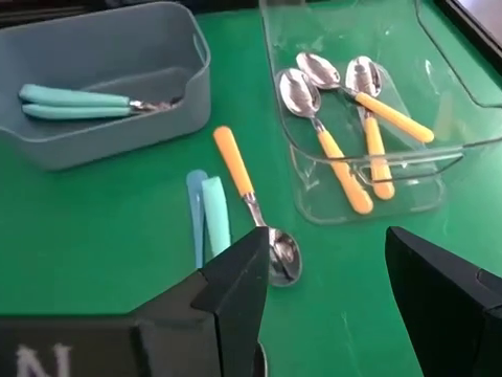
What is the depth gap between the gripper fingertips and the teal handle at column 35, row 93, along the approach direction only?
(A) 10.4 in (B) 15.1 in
A
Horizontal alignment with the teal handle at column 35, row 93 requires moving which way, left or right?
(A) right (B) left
B
